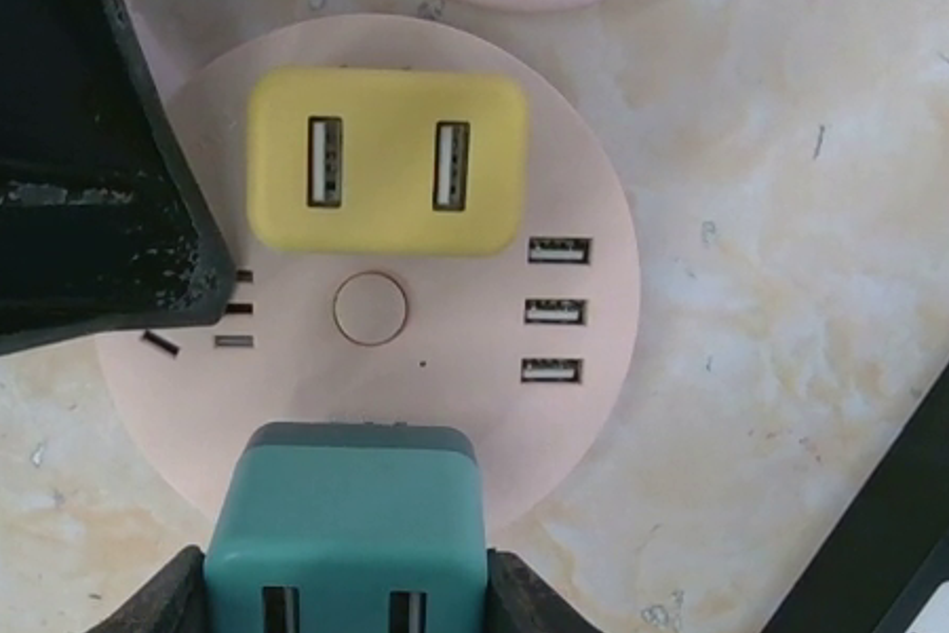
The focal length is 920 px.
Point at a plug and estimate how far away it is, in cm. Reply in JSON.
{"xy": [384, 148], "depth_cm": 12.7}
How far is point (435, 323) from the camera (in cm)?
18.0
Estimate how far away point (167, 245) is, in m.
0.152
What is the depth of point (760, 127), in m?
0.202
